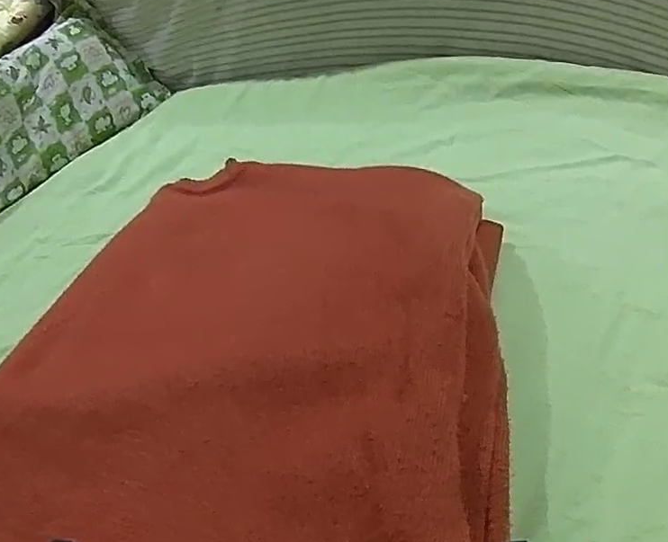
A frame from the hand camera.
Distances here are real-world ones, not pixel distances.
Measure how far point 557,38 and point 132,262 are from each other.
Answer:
40.3cm
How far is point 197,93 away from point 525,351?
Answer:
48.6cm
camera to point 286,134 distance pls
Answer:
47.7cm
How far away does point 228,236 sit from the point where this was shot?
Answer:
28.0cm
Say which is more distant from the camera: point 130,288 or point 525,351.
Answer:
point 130,288
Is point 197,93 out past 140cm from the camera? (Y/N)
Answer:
N
